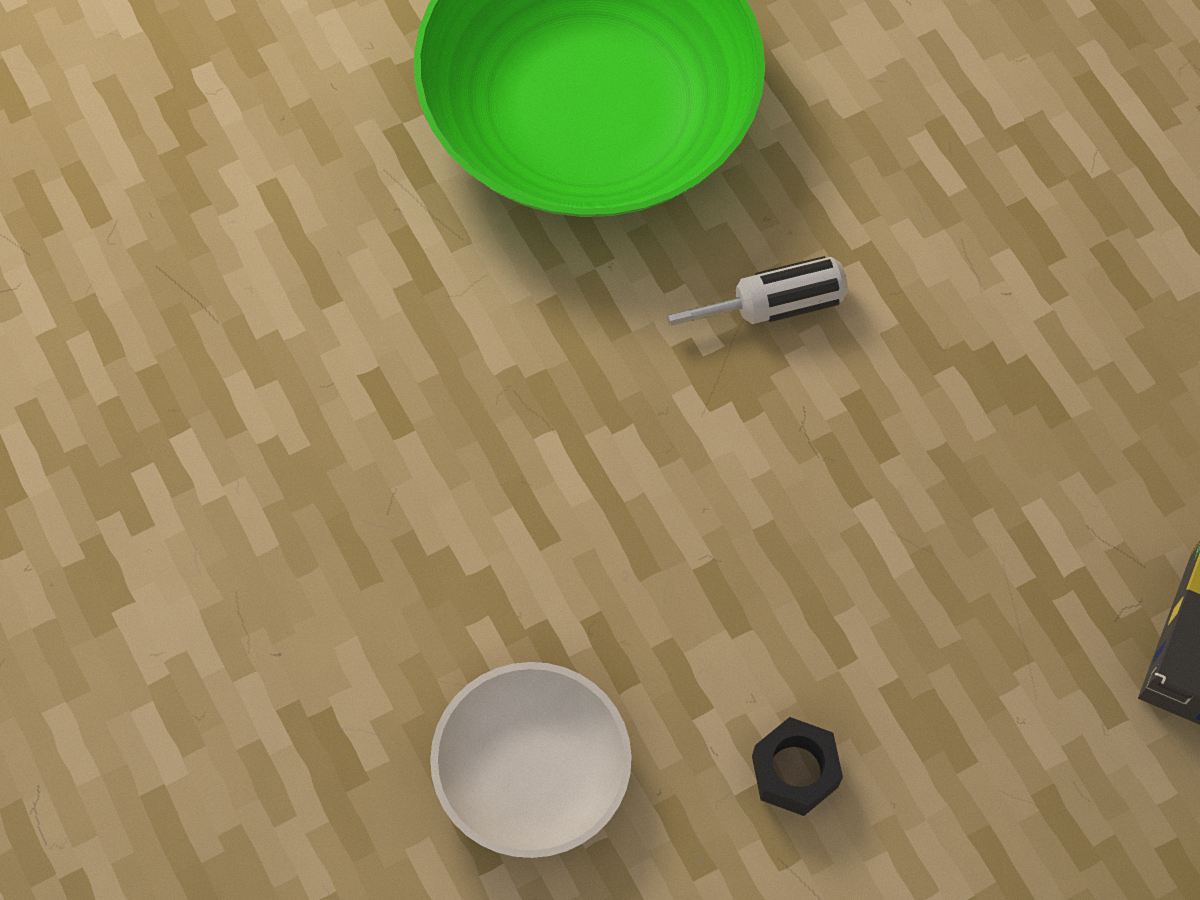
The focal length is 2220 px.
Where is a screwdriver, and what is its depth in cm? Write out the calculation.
Position in the image: (779, 293)
Edge pixels: (668, 321), (845, 276)
Size in pixels = √((845 - 668)² + (321 - 276)²) = 183 px
Physical size ≈ 8.0 cm
Depth = focal length × physical size / size in pixels = 2220 × 8.0 / 183 = 97.0 cm
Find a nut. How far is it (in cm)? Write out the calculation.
Position in the image: (809, 742)
Edge pixels: (753, 750), (840, 782)
Size in pixels = √((840 - 753)² + (782 - 750)²) = 93 px
Physical size ≈ 3.7 cm
Depth = focal length × physical size / size in pixels = 2220 × 3.7 / 93 = 88.3 cm
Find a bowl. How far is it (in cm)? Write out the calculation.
Position in the image: (589, 95)
Edge pixels: (422, 108), (756, 108)
Size in pixels = 756 - 422 = 334 px
Physical size ≈ 14.7 cm
Depth = focal length × physical size / size in pixels = 2220 × 14.7 / 334 = 97.7 cm
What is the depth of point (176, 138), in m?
1.013
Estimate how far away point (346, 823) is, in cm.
89.0
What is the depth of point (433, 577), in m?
0.931
